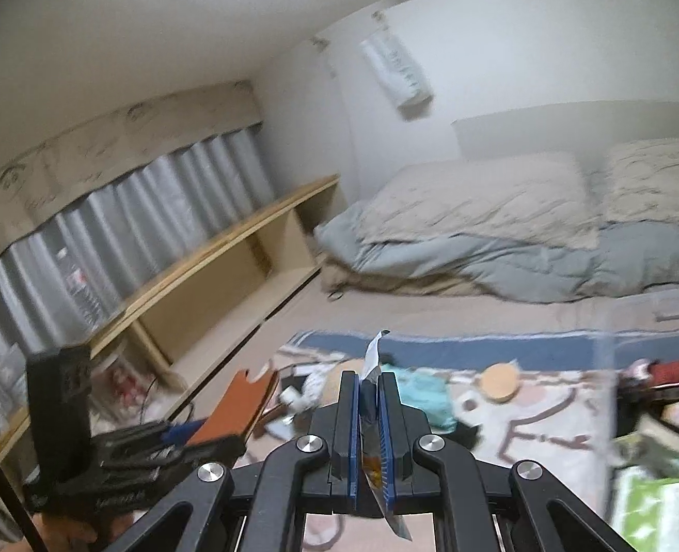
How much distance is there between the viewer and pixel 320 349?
0.764 m

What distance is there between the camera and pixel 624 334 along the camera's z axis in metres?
0.410

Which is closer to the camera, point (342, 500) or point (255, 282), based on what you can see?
point (342, 500)

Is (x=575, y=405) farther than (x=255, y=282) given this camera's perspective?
No

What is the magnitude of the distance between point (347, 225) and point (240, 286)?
1.778 feet

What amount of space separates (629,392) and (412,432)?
0.338 metres

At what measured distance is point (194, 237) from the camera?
1140mm

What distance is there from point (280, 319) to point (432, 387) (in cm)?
62.8

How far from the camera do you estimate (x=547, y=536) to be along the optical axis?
0.036 metres

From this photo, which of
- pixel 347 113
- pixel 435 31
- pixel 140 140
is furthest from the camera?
pixel 347 113

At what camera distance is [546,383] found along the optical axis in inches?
16.27

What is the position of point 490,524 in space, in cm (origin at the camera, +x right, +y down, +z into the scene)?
(2.9, 4.9, 4.3)

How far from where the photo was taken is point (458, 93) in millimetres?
940

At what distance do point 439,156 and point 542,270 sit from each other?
0.661m

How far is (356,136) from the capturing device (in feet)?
4.080

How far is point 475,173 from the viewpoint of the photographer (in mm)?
828

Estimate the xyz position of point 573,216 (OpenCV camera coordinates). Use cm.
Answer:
(52.7, -14.9, 57.8)

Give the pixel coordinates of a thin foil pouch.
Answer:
[374, 358]

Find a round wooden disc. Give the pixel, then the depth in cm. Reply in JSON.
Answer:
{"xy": [502, 381], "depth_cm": 45.1}
